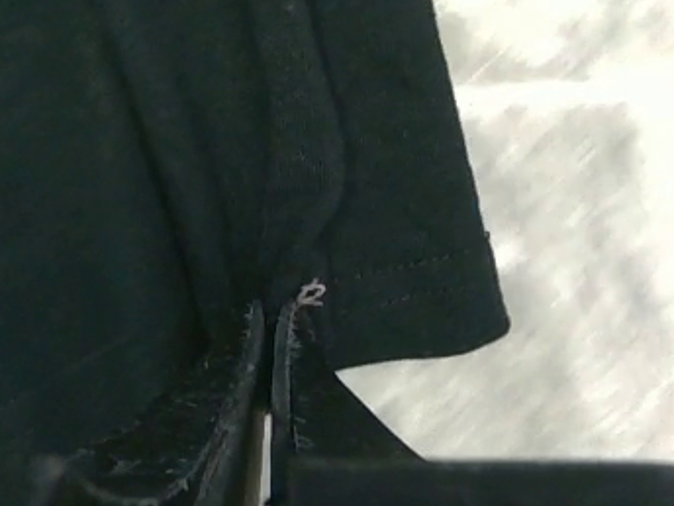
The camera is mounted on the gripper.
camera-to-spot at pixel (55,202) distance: 0.145 metres.
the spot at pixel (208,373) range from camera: 0.107 metres.
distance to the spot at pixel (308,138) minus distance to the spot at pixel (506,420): -0.042 metres.
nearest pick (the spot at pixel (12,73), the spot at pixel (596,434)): The spot at pixel (12,73).
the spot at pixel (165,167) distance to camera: 0.146 metres.
